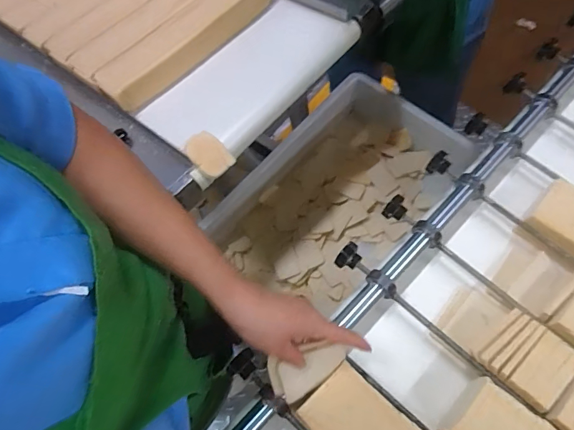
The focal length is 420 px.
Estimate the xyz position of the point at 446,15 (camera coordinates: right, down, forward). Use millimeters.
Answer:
(347, -434, 924)

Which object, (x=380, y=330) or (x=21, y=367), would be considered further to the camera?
(x=380, y=330)

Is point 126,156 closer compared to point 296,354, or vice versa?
point 126,156

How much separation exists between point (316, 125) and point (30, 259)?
0.932m

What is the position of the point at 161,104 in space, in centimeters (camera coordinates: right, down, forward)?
(-22.0, -19.5, 74.7)

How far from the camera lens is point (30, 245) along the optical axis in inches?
9.51

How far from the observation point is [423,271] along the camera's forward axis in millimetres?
560

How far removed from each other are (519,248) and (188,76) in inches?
23.92

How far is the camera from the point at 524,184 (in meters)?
0.619

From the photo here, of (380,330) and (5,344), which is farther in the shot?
(380,330)

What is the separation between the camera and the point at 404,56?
41.02 inches

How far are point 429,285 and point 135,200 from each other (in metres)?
0.383

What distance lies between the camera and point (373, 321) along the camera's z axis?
52.4cm

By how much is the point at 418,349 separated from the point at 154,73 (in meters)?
0.631

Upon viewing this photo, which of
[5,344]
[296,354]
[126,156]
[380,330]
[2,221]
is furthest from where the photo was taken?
[380,330]

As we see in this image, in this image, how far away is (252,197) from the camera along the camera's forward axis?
1053 millimetres

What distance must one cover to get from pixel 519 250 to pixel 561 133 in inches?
8.50

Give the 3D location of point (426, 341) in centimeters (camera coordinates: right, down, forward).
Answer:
(17.2, 15.7, 52.4)

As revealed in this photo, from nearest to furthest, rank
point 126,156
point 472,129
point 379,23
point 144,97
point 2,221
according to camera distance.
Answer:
point 2,221, point 126,156, point 472,129, point 144,97, point 379,23

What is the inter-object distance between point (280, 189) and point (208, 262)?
0.737m

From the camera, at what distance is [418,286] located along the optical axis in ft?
1.814

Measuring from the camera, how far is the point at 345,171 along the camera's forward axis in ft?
3.473

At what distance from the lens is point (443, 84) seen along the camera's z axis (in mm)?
1056
